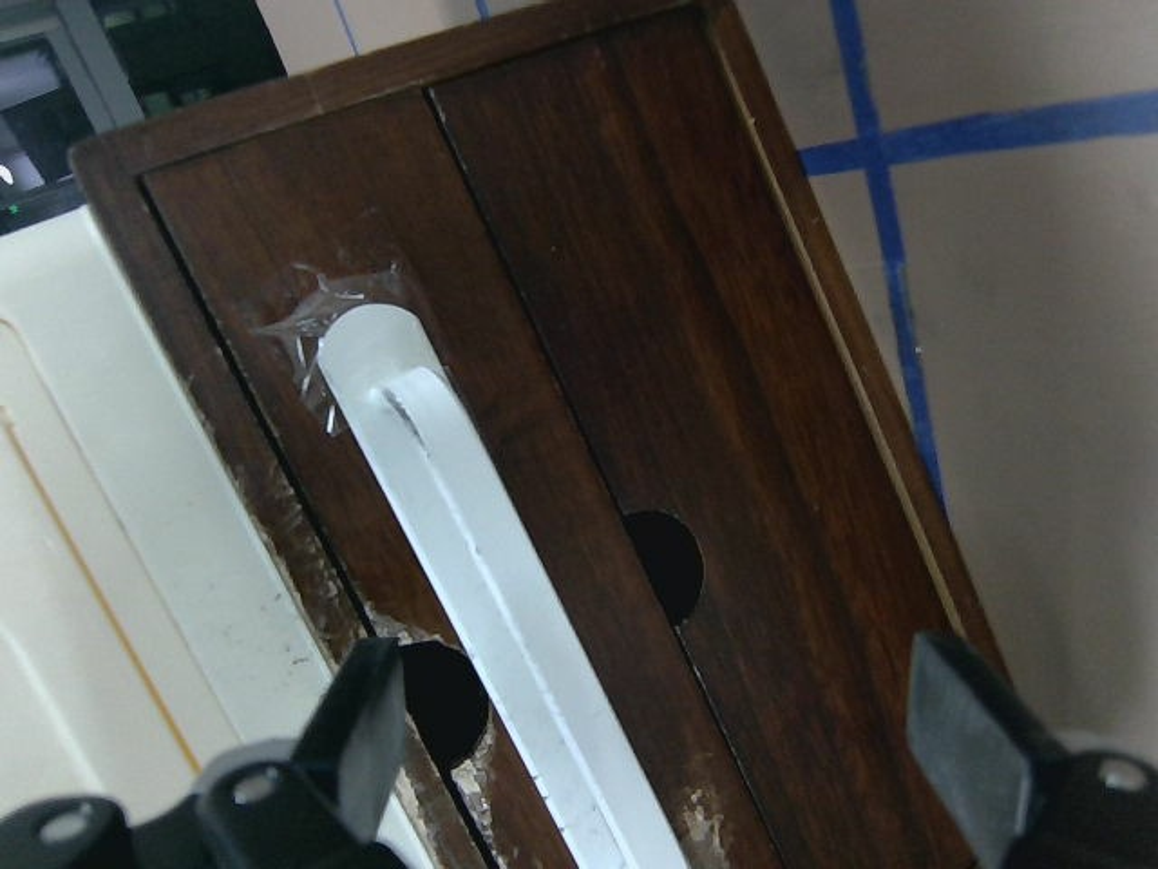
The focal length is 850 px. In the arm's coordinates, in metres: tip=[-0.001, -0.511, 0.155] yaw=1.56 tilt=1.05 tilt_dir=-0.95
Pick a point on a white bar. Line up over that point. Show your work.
White bar: at (411, 426)
Where the gripper would land: (1129, 336)
Gap right in the picture ~ -0.085 m
Gap up in the picture ~ -0.004 m
Picture right, in the arm's axes = (cos(yaw), sin(yaw)) = (cos(1.56), sin(1.56)) = (0.011, 1.000)
Picture up, in the arm's axes = (-sin(yaw), cos(yaw)) = (-1.000, 0.011)
Move = gap right * picture right + gap up * picture up = -0.085 * (0.011, 1.000) + (-0.004) * (-1.000, 0.011) = (0.003, -0.085) m
Goal = tip + move = (-0.001, -0.511) + (0.003, -0.085) = (0.002, -0.596) m
Distance to move = sqrt(0.003**2 + (-0.085)**2) = 0.085 m
Lined up before moving (within 0.02 m)? 0.085 >= 0.02, so no
